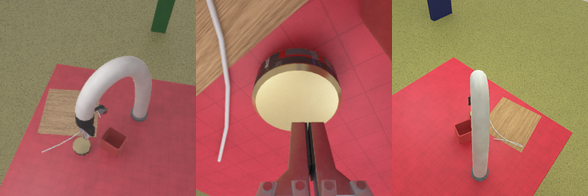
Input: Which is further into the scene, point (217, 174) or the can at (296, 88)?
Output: Point (217, 174).
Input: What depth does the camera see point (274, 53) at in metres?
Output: 0.187 metres.
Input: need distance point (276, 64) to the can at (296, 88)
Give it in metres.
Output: 0.027 metres.
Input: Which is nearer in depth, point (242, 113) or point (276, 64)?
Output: Point (276, 64).
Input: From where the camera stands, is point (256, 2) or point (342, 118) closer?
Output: Point (256, 2).
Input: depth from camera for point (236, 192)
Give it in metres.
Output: 0.388 metres.
